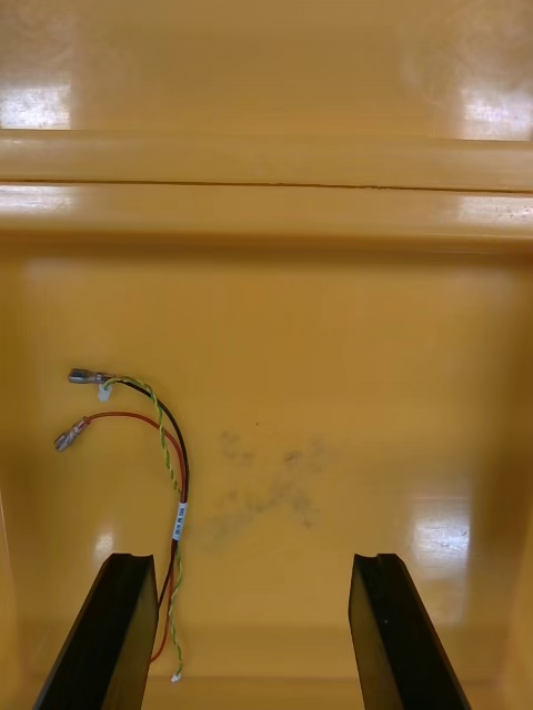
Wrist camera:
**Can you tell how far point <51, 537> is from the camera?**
24.7 centimetres or so.

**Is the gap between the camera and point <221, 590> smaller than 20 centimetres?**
No

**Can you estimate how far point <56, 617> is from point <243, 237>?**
~25.4 centimetres

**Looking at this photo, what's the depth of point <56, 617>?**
Approximately 26.1 centimetres.

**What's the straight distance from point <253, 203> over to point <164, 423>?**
Approximately 12.9 centimetres.

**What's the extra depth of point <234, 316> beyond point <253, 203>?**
Point <234, 316> is farther by 7.2 centimetres.

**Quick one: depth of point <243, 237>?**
I'd say 15.6 centimetres.

